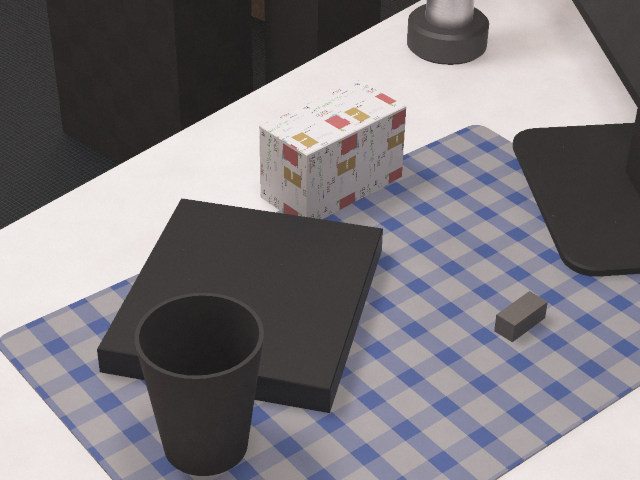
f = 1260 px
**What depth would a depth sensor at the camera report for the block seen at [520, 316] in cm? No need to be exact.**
98 cm

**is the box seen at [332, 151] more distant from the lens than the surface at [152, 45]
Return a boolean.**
false

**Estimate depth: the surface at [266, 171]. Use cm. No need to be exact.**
110 cm

